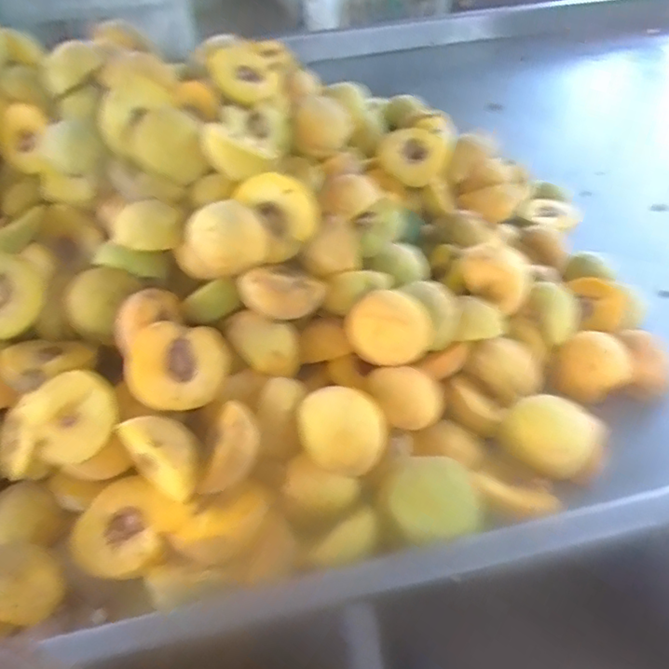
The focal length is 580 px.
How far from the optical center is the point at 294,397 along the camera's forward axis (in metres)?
0.445

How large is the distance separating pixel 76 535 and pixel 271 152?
351 millimetres

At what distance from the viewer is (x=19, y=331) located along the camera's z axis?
1.583ft

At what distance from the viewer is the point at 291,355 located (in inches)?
19.03

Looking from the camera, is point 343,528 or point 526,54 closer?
point 343,528

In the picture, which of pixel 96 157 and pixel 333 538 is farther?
pixel 96 157

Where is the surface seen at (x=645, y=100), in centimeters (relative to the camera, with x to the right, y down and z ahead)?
(60.0, -45.3, 111.4)

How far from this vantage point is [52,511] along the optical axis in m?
0.475

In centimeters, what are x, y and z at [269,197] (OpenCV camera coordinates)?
(-5.3, -11.3, 47.6)

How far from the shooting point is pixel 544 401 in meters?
0.467

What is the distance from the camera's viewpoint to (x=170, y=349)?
43.9 centimetres

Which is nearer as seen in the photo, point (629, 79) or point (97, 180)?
point (97, 180)

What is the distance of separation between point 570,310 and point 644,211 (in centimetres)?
34.1

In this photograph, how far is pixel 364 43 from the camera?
1.166 meters

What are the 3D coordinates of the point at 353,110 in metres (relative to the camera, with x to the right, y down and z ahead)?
(0.022, -0.254, 0.654)

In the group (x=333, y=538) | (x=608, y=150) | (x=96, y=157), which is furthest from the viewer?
(x=608, y=150)

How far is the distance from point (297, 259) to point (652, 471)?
13.86 inches

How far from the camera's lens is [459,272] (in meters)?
0.534

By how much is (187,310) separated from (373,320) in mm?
160

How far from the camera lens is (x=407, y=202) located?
0.615 meters

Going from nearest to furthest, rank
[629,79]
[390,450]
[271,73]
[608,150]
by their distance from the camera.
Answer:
[390,450] < [271,73] < [608,150] < [629,79]

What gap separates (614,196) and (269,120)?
53.2 centimetres

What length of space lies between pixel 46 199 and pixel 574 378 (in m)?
0.521
